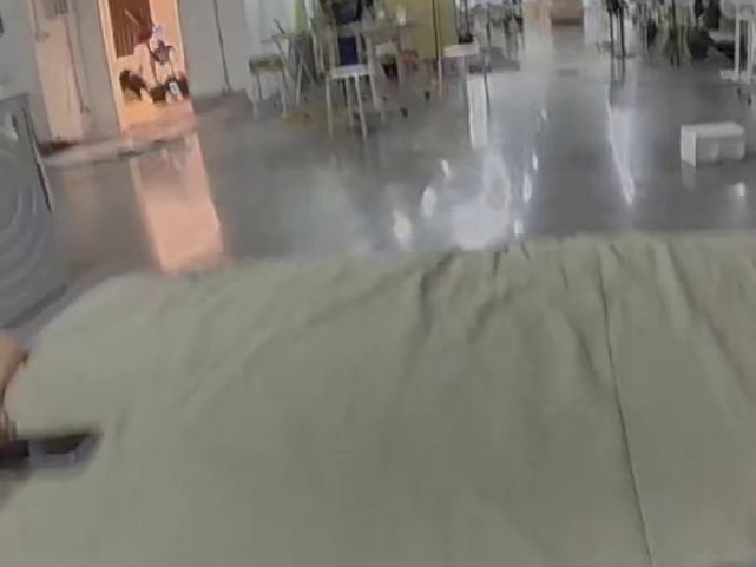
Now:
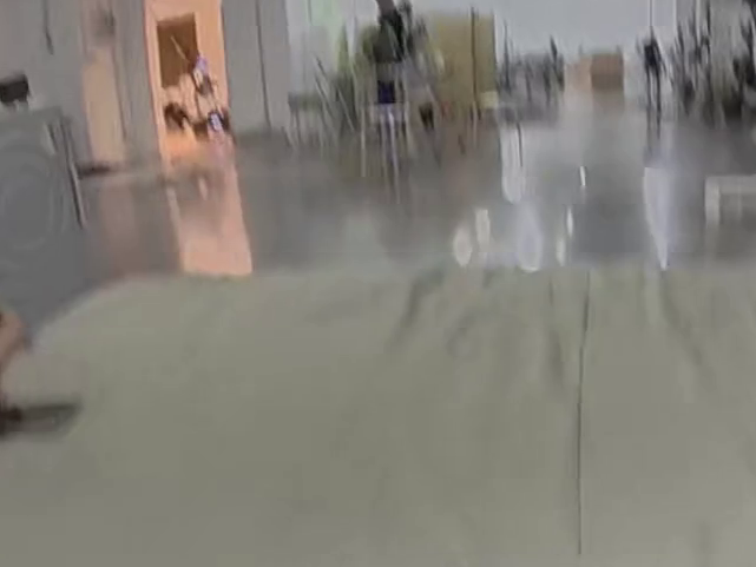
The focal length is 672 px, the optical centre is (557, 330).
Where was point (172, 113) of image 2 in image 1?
[129, 82]
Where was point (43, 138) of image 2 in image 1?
[5, 128]
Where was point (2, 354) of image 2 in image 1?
[3, 377]
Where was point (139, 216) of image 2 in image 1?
[103, 189]
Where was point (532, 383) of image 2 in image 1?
[565, 376]
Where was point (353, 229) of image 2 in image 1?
[323, 191]
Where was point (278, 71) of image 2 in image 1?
[236, 33]
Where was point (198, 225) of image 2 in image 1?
[163, 194]
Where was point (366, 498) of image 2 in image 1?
[425, 514]
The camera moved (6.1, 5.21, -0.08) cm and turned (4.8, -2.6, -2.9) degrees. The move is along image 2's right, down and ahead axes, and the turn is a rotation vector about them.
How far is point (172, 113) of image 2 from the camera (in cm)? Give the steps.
In image 1: (129, 82)
Lens distortion: too large to triangulate
Estimated depth ~ 647.1 cm
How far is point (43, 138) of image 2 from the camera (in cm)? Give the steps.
In image 1: (5, 128)
Lens distortion: too large to triangulate
Estimated depth ~ 198.4 cm
